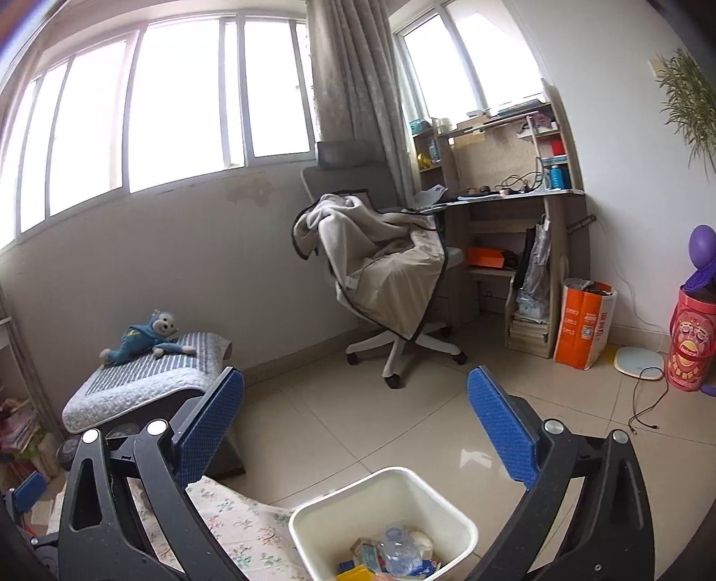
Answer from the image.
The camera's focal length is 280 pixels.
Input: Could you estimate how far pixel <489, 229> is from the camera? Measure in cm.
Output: Its depth is about 138.3 centimetres.
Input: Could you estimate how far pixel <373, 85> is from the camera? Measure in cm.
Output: Pixel <373, 85> sits about 123.8 centimetres away.
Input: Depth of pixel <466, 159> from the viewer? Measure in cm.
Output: Looks like 147.6 centimetres.
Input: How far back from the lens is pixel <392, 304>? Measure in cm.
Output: The camera is 92.2 centimetres from pixel <392, 304>.
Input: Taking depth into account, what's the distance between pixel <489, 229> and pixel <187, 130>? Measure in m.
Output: 1.689 metres
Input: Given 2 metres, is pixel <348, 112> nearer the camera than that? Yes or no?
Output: Yes
